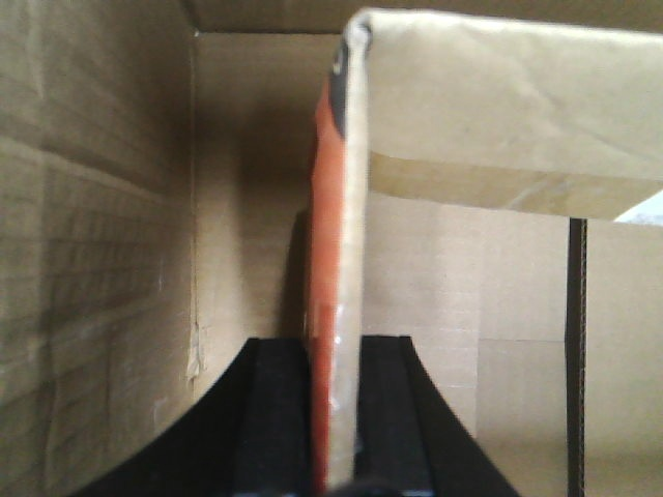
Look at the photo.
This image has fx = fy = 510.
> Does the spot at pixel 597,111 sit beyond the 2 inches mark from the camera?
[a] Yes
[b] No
a
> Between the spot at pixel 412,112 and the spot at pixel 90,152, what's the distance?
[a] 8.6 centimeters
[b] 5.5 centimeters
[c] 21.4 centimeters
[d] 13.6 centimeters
a
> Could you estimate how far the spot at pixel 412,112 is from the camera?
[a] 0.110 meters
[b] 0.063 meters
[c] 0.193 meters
a
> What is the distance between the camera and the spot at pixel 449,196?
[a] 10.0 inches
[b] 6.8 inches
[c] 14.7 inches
b
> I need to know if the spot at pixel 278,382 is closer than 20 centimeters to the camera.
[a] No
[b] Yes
b
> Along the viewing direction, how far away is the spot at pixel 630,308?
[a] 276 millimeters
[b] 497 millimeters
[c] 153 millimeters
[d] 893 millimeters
a
